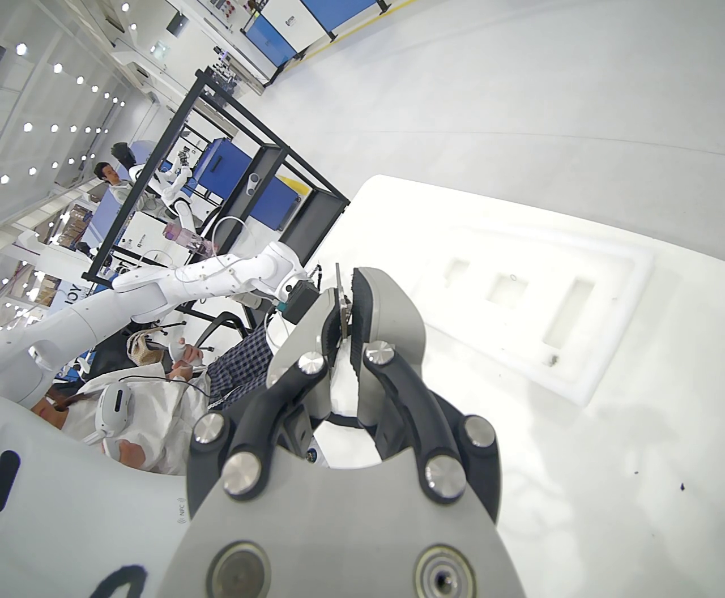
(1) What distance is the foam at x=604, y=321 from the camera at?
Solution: roughly 0.311 m
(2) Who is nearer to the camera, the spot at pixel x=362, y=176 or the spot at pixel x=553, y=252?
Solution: the spot at pixel x=553, y=252
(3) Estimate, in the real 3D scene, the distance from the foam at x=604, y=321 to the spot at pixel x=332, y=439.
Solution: roughly 0.494 m
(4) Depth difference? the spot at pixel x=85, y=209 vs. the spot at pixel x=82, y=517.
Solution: roughly 4.227 m
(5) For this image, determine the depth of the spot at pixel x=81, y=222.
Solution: roughly 4.462 m
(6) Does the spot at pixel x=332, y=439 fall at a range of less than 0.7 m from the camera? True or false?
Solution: true
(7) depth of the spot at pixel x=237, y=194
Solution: roughly 1.261 m
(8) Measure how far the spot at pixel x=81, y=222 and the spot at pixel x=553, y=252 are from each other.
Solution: roughly 6.575 m
